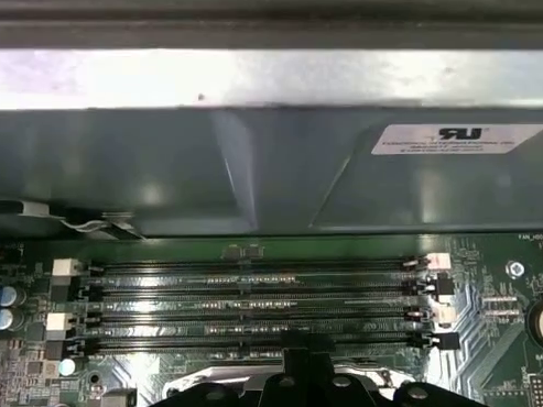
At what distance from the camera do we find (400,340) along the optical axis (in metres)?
0.185

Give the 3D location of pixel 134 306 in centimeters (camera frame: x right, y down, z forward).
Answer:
(-5.7, 4.3, 18.6)

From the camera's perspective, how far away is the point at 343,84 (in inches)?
1.79

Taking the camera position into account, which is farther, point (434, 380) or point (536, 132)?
point (434, 380)

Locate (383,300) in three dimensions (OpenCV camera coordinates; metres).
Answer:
(0.048, 0.042, 0.187)

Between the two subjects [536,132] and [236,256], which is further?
[236,256]

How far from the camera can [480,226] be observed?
0.182 metres

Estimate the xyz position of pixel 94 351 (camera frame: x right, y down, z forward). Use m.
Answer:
(-0.073, 0.061, 0.182)

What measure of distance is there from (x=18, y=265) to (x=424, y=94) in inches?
7.75

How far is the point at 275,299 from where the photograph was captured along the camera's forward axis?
0.615ft

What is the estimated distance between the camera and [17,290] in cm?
18.2

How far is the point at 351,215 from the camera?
0.516ft

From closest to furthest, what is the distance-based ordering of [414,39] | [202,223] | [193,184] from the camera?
[414,39] → [193,184] → [202,223]

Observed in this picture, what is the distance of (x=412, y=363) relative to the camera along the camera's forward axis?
183 millimetres

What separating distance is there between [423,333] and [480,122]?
0.122 m

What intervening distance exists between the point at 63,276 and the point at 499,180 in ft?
0.521

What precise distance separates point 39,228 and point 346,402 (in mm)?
140

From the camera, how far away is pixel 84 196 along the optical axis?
0.141 metres

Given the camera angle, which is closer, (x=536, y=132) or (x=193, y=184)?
(x=536, y=132)

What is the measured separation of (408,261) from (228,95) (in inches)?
6.38

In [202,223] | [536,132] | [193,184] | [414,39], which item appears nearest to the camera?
[414,39]

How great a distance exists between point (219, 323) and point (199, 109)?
0.153 metres

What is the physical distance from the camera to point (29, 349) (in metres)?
0.184
